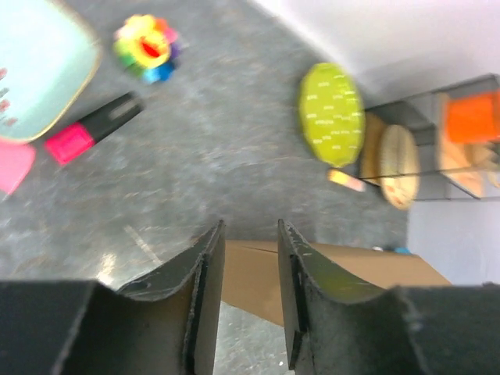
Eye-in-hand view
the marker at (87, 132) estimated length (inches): 4
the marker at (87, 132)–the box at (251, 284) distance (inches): 9
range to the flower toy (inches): 13
